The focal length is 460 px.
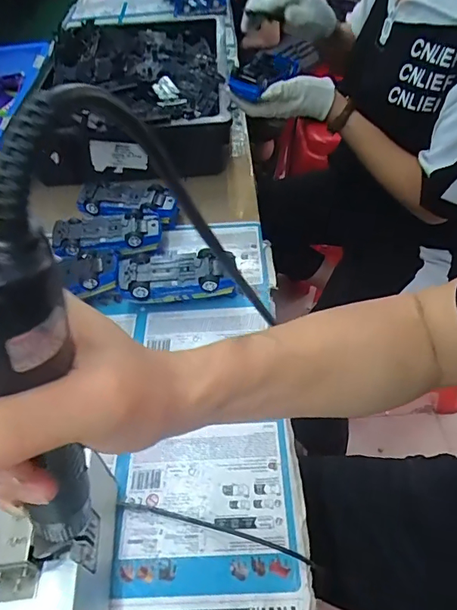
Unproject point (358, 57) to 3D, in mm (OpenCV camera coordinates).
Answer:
(218, -415, 776)

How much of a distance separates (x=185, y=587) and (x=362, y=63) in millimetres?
794

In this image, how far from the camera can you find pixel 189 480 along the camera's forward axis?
396 mm

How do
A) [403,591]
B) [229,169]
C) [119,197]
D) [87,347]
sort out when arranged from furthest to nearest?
[229,169] → [119,197] → [403,591] → [87,347]

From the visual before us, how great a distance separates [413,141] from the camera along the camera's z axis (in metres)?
0.667

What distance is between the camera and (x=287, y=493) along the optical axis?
384mm

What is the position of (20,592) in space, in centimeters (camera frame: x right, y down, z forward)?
(-12.5, 17.3, 27.7)

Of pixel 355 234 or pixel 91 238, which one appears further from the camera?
pixel 355 234

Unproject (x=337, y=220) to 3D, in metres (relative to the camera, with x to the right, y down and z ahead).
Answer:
(0.243, -0.188, 1.032)

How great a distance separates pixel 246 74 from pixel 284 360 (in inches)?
20.89

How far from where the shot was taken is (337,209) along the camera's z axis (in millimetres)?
1010

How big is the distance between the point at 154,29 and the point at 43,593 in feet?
3.332

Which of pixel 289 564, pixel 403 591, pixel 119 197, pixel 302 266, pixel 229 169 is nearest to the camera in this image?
pixel 289 564

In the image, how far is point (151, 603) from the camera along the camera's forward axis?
33.9cm

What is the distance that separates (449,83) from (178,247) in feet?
1.291

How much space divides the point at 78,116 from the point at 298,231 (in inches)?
23.13

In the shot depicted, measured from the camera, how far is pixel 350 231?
104.8cm

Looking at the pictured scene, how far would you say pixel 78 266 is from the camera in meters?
0.521

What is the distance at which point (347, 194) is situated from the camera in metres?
0.977

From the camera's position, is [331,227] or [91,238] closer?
[91,238]

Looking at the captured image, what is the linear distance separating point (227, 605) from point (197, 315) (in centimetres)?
27.6

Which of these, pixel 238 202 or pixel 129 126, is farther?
pixel 238 202

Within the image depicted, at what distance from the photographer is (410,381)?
33.9 cm
